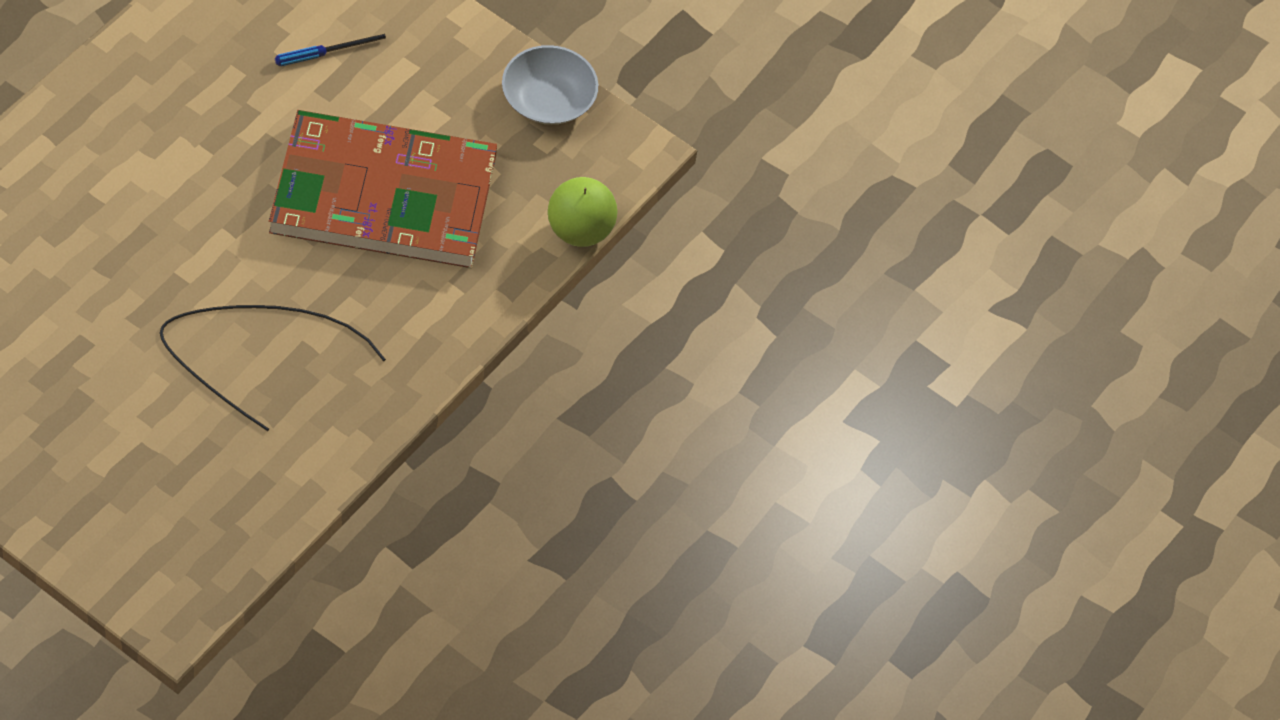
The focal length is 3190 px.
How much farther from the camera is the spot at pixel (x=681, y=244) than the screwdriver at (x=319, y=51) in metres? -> Looks like 0.93 meters.
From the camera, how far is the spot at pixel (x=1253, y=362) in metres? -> Around 4.64 meters.
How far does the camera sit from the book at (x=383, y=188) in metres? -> 3.63 meters from the camera.
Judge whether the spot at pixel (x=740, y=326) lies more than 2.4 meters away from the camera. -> Yes.
